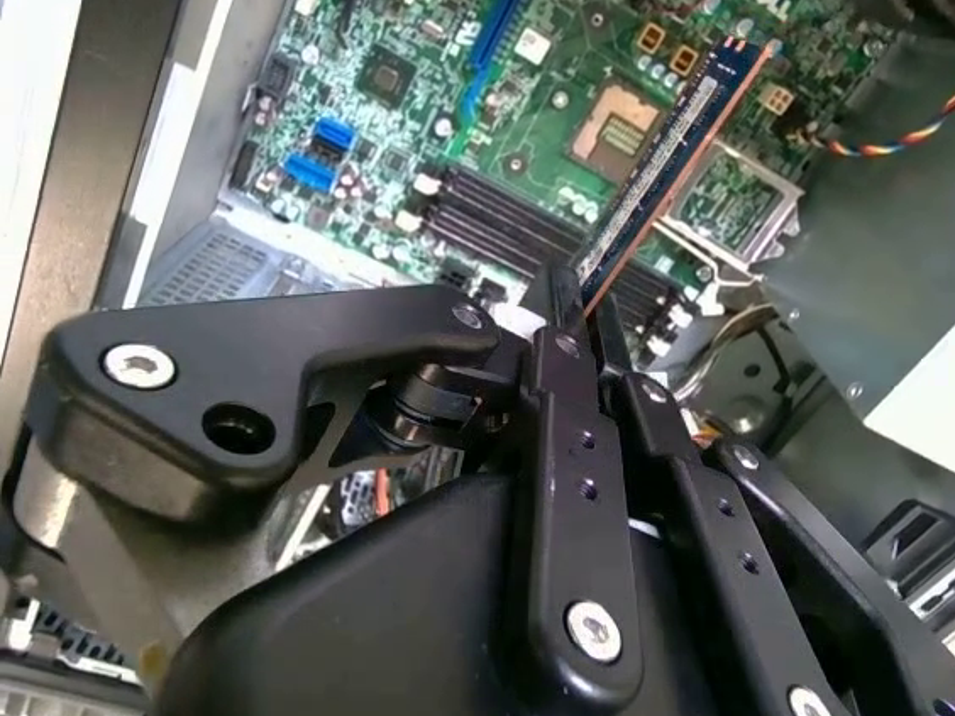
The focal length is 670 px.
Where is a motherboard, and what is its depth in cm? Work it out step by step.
Location: (464, 87)
Endpoints: (284, 16), (805, 169)
Size in pixels = sqrt((805 - 284)**2 + (169 - 16)**2) = 543 px
True size ~ 25.7 cm
Distance = focal length * true size / size in pixels = 670 * 25.7 / 543 = 31.7 cm
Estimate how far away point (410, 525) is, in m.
0.073
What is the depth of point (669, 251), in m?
0.356
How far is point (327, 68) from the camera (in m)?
0.304
